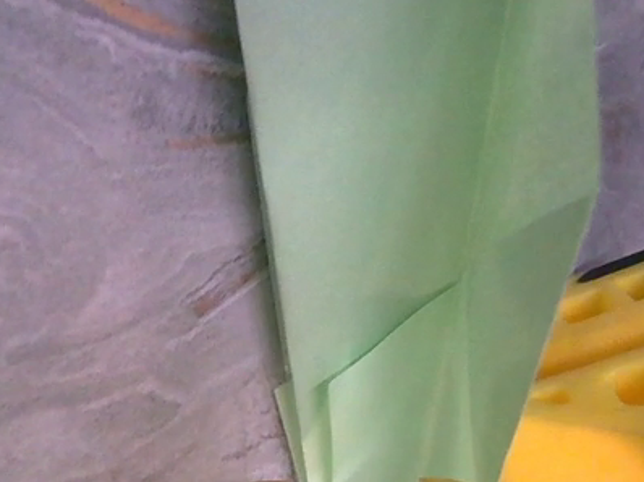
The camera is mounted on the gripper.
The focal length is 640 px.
Q1. Camera distance of the spot at (256, 157) in millimetres? Roughly is fine.
A1. 88 mm

Q2. Can you tell how far the paper plane at (415, 130) is from the camera in millimetres? Roughly is fine.
A2. 108 mm

Q3. Does the camera see the spot at (194, 147) from a shorter distance than the spot at (444, 385)?
A3. yes

